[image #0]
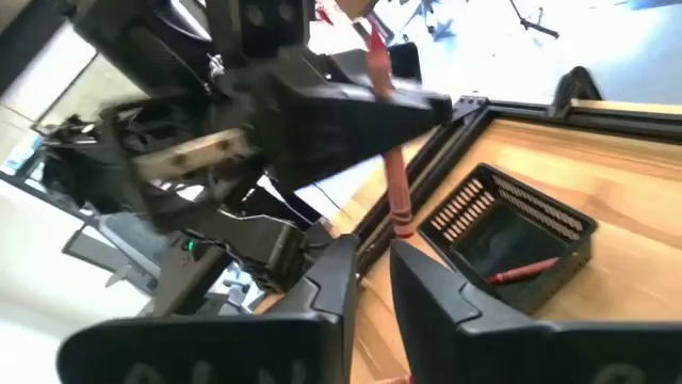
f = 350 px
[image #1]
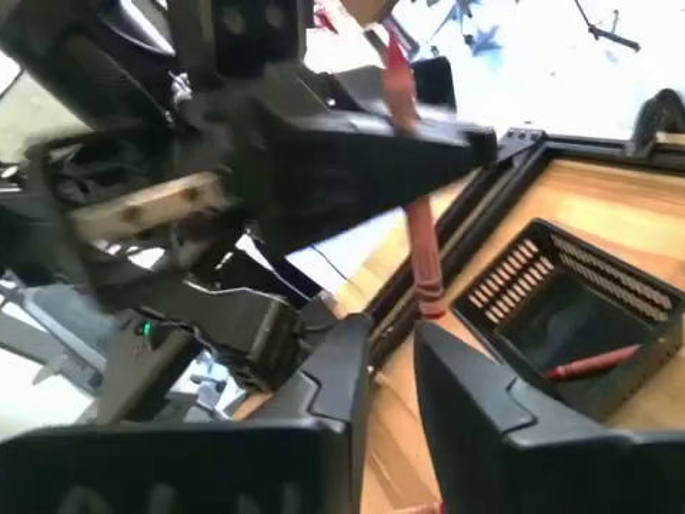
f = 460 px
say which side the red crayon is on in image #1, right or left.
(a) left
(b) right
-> b
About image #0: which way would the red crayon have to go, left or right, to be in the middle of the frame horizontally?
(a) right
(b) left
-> b
